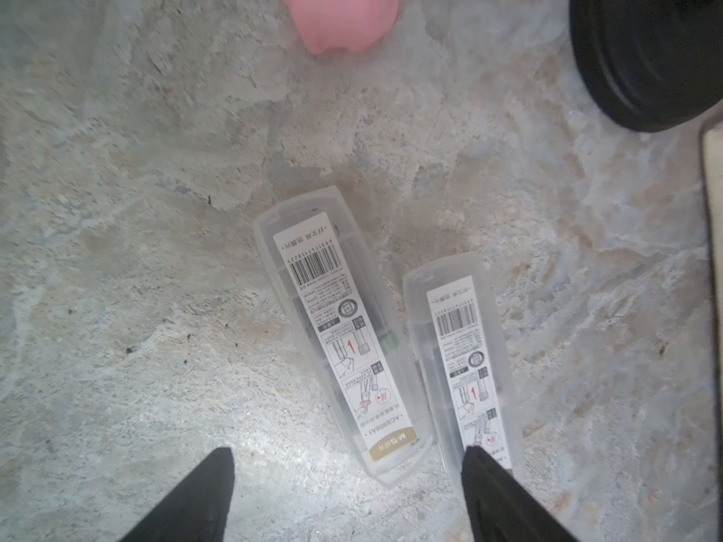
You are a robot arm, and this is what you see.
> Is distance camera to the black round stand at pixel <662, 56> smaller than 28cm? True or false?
true
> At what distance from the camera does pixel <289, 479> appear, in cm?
14.8cm
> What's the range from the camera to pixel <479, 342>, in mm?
147mm
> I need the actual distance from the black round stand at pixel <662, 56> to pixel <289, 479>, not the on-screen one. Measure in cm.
27.6cm
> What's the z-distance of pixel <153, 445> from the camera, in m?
0.133m
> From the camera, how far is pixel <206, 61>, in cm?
12.8cm
